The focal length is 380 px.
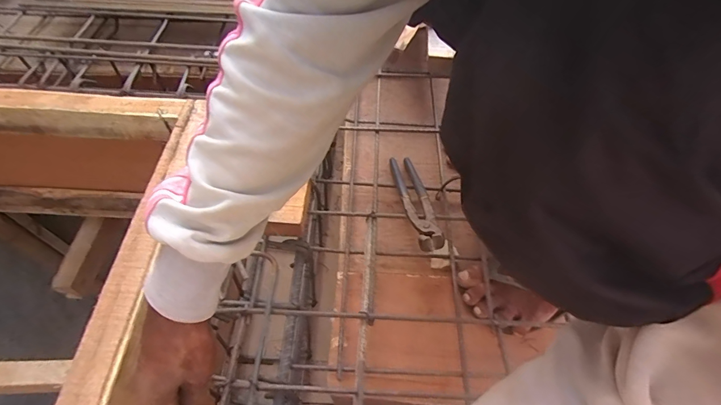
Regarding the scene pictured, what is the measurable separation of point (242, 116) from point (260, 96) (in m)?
0.020

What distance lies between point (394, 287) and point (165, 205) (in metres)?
0.350

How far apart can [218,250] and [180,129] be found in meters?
0.337

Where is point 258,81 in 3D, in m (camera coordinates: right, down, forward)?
(-0.071, -0.084, 0.262)

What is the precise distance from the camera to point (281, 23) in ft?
0.816

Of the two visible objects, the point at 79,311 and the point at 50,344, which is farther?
the point at 79,311

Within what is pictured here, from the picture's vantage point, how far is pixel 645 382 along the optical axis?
7.71 inches

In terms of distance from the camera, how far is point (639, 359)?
0.198 metres

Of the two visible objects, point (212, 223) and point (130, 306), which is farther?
point (130, 306)

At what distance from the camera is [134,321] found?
0.404 metres

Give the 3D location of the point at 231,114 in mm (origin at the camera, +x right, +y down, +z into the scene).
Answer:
(-94, -64, 274)

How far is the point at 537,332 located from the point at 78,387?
0.534 m

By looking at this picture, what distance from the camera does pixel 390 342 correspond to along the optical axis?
1.610 ft

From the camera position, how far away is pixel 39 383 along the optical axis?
0.607m

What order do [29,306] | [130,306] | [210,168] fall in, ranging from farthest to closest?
[29,306], [130,306], [210,168]

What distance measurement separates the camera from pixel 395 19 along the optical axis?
0.270m

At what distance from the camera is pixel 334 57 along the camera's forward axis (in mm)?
266

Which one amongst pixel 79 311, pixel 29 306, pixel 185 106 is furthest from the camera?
pixel 79 311

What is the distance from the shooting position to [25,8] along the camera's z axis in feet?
2.655

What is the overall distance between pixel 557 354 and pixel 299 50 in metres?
0.276

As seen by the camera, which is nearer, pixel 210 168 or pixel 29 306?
pixel 210 168

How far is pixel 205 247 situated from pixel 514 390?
9.79 inches

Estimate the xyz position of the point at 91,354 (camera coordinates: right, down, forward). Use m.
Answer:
(-0.275, 0.155, 0.383)
